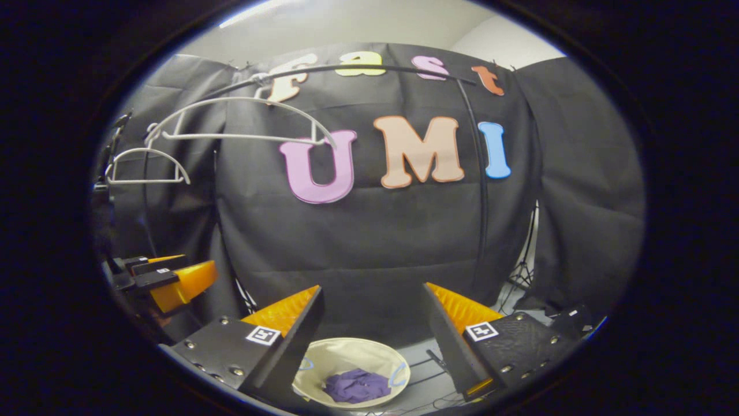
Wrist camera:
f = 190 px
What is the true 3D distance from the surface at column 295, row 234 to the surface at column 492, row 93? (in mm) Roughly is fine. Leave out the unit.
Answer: 1289
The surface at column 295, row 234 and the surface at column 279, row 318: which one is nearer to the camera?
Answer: surface at column 279, row 318
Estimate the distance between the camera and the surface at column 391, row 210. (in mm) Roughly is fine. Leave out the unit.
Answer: 682
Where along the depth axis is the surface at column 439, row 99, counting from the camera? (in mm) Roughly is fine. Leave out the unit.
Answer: 637
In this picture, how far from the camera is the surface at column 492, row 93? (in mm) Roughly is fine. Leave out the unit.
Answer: 645
